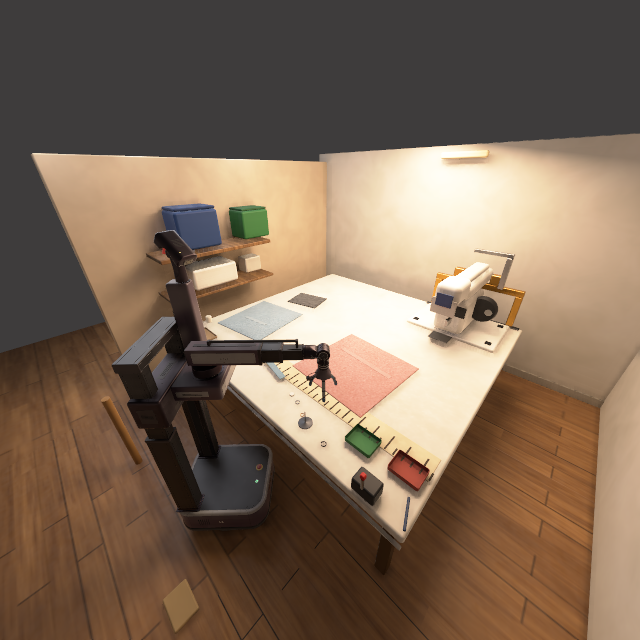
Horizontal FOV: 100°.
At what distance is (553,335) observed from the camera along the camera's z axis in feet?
8.934

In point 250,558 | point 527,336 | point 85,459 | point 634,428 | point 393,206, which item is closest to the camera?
point 250,558

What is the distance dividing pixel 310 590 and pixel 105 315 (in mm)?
2724

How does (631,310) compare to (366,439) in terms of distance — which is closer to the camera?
(366,439)

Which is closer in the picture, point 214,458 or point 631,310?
point 214,458

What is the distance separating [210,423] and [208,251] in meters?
1.638

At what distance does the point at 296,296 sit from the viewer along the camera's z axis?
129.51 inches

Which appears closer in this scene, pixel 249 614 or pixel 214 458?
pixel 249 614

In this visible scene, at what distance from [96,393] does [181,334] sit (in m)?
2.305

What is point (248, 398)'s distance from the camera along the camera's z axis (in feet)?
6.003

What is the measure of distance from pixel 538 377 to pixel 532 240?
4.855 feet

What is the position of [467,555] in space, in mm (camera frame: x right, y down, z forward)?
(905, 1445, 1646)

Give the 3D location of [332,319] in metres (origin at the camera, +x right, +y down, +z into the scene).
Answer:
(0.131, -0.005, 2.800)

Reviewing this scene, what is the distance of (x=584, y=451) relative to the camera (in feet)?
7.381

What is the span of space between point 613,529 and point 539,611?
0.630m

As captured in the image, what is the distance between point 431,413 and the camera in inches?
67.03

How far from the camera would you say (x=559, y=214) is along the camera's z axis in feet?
7.811

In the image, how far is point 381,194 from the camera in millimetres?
3460

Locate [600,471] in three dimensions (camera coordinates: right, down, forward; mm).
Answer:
(2119, 1144, 2026)

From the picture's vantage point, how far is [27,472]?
2123mm

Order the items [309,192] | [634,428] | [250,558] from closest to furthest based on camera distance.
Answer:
[250,558] → [634,428] → [309,192]

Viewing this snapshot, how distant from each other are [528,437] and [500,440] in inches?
10.46

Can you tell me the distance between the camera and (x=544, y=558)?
163.0 cm
